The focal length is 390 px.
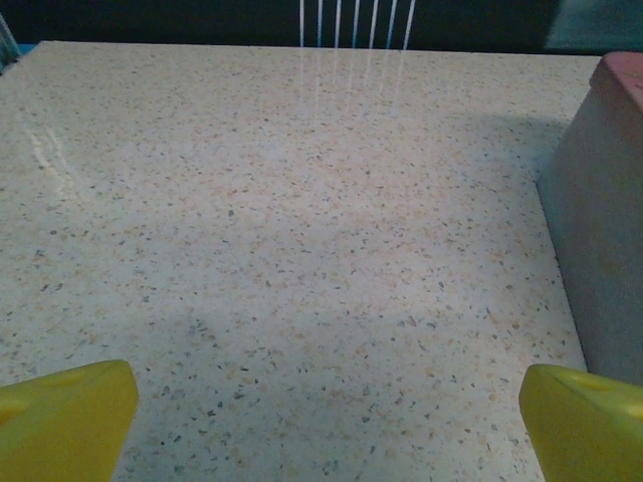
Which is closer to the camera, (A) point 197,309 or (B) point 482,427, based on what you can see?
(B) point 482,427

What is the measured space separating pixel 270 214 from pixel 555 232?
0.17 m

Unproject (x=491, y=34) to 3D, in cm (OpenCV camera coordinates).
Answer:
(17.9, -21.6, 40.7)

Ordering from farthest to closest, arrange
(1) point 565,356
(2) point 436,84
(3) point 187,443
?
(2) point 436,84
(1) point 565,356
(3) point 187,443

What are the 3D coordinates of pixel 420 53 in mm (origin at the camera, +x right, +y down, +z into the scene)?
(102, -192, 400)

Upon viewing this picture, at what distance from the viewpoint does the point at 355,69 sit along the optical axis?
36.9cm

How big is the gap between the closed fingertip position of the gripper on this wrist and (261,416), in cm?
7.9

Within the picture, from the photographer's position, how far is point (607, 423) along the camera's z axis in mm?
66

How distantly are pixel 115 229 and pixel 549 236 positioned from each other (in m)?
0.25

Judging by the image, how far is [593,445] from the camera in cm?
7.0

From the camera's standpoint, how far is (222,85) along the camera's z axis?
341 mm

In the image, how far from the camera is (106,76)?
347 mm

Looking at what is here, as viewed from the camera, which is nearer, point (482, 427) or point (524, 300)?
point (482, 427)

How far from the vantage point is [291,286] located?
201 mm

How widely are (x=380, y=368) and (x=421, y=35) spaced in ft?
1.21

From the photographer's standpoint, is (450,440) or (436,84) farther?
(436,84)

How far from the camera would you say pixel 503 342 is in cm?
18.3

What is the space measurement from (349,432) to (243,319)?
7.0 centimetres

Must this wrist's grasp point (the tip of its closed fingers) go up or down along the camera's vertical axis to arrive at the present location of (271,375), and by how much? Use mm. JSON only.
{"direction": "down", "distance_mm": 24}

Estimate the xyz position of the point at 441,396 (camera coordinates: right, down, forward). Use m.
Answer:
(0.051, 0.066, 0.165)

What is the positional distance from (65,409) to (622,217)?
20.6 centimetres

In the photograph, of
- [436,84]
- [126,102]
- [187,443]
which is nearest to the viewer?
[187,443]

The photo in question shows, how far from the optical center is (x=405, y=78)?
0.36m

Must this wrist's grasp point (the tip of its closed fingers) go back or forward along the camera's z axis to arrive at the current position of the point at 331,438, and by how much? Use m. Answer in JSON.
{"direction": "forward", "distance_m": 0.060}

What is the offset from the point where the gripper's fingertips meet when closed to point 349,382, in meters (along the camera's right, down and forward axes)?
(0.011, 0.027, 0.075)

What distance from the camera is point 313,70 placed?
36.5 cm

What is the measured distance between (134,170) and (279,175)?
0.10 m
